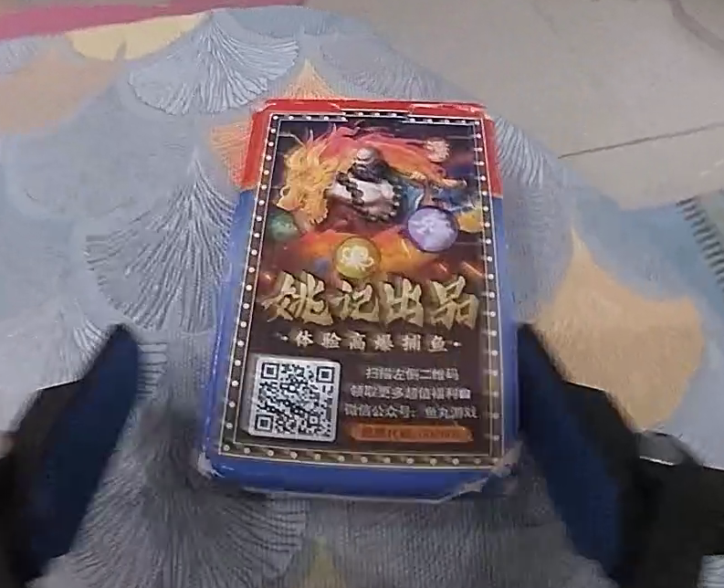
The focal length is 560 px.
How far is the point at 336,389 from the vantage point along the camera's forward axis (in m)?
0.106

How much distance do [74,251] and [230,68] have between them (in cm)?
7.6

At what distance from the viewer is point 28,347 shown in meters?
0.125

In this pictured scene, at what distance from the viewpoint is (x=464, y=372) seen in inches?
4.20

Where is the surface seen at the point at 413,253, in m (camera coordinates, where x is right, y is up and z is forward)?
(0.011, 0.008, 0.117)

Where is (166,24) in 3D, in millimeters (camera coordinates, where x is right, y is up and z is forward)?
(-70, 95, 176)

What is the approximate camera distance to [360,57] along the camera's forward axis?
16.8 centimetres

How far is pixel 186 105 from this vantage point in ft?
0.520

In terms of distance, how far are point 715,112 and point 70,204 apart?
1525mm

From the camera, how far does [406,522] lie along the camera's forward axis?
0.112 m

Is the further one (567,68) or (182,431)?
(567,68)

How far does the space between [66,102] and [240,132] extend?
65mm

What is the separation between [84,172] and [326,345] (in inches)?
3.71

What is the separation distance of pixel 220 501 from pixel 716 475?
0.095 meters

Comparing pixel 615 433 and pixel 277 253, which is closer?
pixel 615 433

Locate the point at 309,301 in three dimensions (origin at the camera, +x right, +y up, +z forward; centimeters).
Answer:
(-1.1, -0.2, 11.2)

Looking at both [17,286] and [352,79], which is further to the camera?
[352,79]

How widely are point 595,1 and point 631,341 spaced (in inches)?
64.72

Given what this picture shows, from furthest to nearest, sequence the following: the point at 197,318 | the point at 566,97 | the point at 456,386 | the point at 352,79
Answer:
the point at 566,97 → the point at 352,79 → the point at 197,318 → the point at 456,386

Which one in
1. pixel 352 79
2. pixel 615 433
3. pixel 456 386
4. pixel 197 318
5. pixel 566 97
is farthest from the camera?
pixel 566 97

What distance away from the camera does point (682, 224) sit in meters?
0.561

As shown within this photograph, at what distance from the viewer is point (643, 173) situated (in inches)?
43.73

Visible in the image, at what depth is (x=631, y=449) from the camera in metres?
0.080
